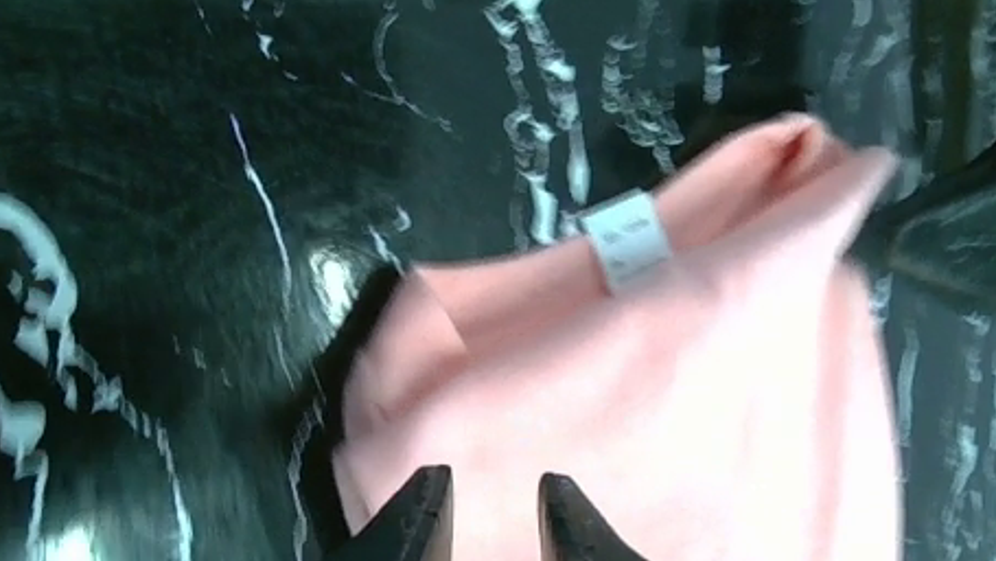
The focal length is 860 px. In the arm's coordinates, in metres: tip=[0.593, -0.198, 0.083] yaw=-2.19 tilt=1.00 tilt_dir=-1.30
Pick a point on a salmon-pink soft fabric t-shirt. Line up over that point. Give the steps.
Salmon-pink soft fabric t-shirt: pixel (712, 399)
Spot straight below the gripper: (366, 448)
Error right in the picture: about 0.109 m
Error up in the picture: about -0.001 m
Picture right, in the arm's axes = (cos(yaw), sin(yaw)) = (cos(-2.19), sin(-2.19)) = (-0.580, -0.814)
Picture up, in the arm's axes = (-sin(yaw), cos(yaw)) = (0.814, -0.580)
Move = error right * picture right + error up * picture up = 0.109 * (-0.580, -0.814) + (-0.001) * (0.814, -0.580) = (-0.064, -0.088) m
Goal = tip + move = (0.593, -0.198) + (-0.064, -0.088) = (0.529, -0.286) m
Distance to move = sqrt((-0.064)^2 + (-0.088)^2) = 0.109 m
Lined up before moving (within 0.02 m)? 0.109 >= 0.02, so no
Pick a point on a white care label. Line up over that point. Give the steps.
White care label: pixel (624, 231)
Spot straight below the gripper: (366, 448)
Error right in the picture: about 0.092 m
Error up in the picture: about 0.046 m
Picture right, in the arm's axes = (cos(yaw), sin(yaw)) = (cos(-2.19), sin(-2.19)) = (-0.580, -0.814)
Picture up, in the arm's axes = (-sin(yaw), cos(yaw)) = (0.814, -0.580)
Move = error right * picture right + error up * picture up = 0.092 * (-0.580, -0.814) + 0.046 * (0.814, -0.580) = (-0.016, -0.102) m
Goal = tip + move = (0.593, -0.198) + (-0.016, -0.102) = (0.577, -0.300) m
Distance to move = sqrt((-0.016)^2 + (-0.102)^2) = 0.103 m
Lined up before moving (within 0.02 m)? 0.103 >= 0.02, so no
